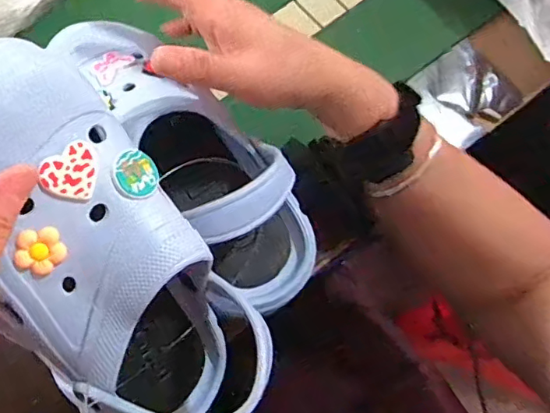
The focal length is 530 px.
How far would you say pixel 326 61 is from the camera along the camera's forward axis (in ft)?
1.09

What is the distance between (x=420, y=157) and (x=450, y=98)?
0.15 m

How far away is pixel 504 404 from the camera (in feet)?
1.38

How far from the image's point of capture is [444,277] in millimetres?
422

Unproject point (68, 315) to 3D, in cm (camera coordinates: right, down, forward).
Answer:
(-10.2, 5.4, 25.2)

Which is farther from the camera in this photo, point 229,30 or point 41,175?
point 229,30

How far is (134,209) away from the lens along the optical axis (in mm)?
253

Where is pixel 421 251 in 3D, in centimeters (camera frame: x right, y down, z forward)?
(10.4, 3.2, 42.4)

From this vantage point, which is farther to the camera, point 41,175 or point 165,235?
point 165,235

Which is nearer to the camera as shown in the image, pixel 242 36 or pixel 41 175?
pixel 41 175

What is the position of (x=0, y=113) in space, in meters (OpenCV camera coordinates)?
(-0.120, -0.041, 0.212)

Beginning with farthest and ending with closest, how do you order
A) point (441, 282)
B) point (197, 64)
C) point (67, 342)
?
point (441, 282) → point (197, 64) → point (67, 342)

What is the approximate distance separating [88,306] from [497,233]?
27.6cm

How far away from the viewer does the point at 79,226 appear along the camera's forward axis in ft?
0.79

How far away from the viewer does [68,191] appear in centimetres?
23.3

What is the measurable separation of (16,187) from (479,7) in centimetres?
46.2

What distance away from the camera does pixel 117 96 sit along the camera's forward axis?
0.34 m

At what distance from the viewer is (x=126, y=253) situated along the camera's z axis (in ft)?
0.84

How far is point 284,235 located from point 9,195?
202mm

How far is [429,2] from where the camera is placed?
0.51 metres

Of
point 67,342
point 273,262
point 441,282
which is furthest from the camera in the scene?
point 441,282

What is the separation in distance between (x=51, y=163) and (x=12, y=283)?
61 mm

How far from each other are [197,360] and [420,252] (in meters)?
0.19
